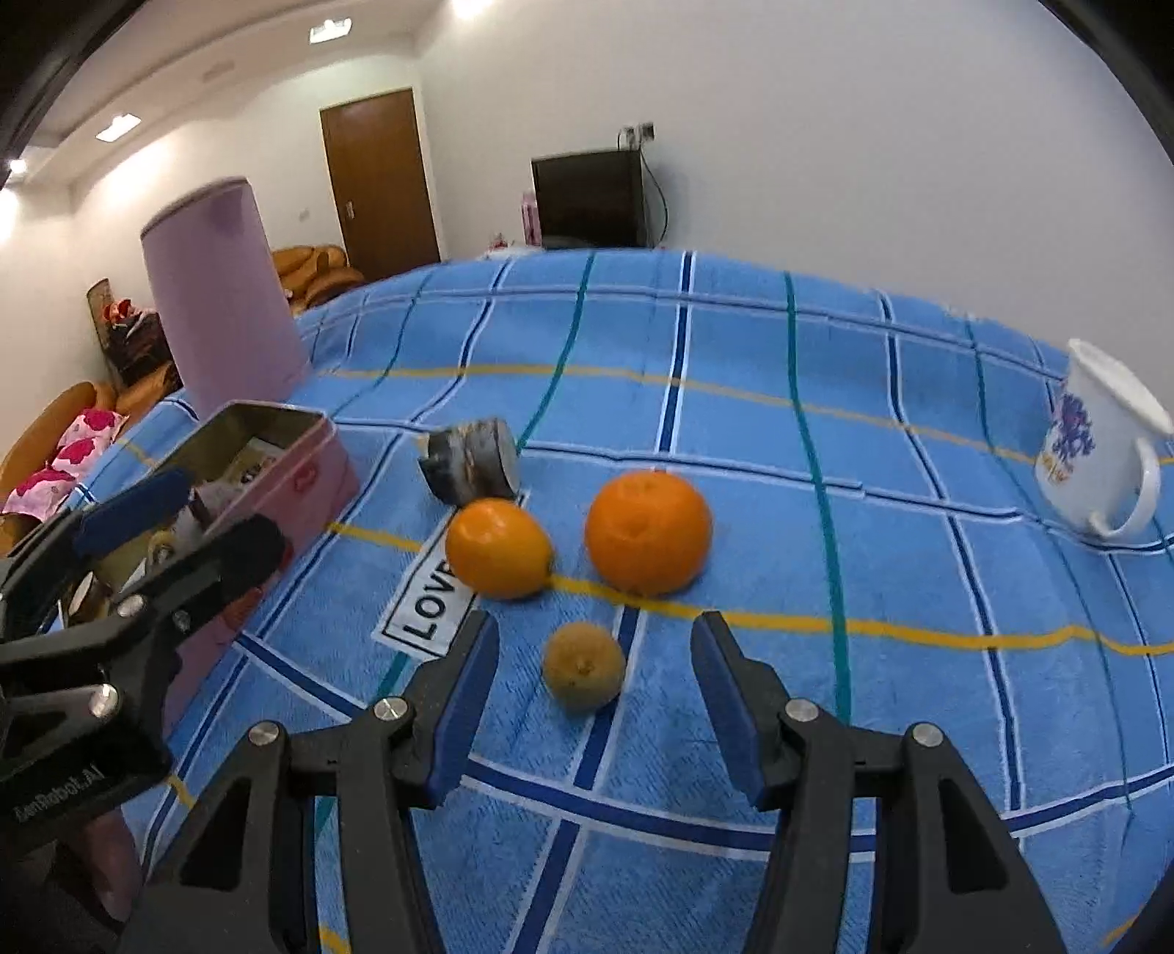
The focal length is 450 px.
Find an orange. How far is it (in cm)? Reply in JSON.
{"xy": [650, 528], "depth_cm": 14.9}
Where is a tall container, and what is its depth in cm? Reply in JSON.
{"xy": [226, 365], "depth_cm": 28.7}
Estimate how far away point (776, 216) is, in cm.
111.8
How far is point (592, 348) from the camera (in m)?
0.303
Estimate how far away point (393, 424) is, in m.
0.268
